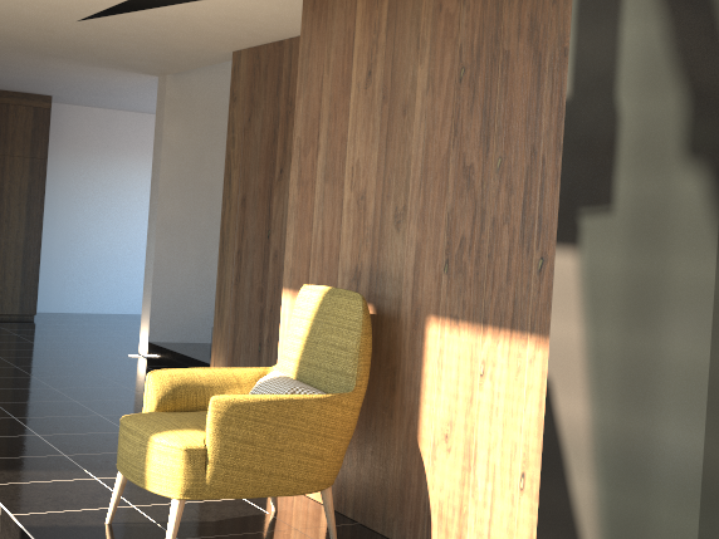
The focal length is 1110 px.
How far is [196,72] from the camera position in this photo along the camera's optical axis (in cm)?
1061

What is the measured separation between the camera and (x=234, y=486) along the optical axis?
4.51 m

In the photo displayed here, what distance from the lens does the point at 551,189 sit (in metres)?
4.19

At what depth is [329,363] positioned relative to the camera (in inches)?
195

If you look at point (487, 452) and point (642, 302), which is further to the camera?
point (487, 452)

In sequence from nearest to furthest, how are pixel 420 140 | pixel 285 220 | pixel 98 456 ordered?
pixel 420 140
pixel 98 456
pixel 285 220

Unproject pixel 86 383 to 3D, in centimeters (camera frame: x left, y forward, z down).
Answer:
(215, 881, 90)

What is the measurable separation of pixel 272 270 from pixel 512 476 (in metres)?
3.91

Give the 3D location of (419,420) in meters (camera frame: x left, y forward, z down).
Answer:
(-0.26, 4.88, 0.65)

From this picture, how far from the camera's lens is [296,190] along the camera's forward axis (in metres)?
5.96

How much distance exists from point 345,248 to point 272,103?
2.88m

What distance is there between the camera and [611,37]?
0.83 m

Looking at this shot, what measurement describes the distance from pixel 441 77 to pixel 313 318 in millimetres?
1245

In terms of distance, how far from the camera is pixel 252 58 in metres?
8.41

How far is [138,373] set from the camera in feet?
31.4

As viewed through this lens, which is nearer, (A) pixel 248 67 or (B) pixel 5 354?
(A) pixel 248 67

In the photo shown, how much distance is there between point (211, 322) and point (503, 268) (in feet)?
22.1

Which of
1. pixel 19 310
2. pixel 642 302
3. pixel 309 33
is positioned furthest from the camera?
pixel 19 310

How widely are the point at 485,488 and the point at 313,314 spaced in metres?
1.18

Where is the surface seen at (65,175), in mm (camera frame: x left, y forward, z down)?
(3791, 14340, -1219)

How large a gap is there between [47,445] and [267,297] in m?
2.08

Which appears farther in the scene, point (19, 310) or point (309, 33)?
point (19, 310)

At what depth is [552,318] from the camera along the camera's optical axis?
2.88 ft
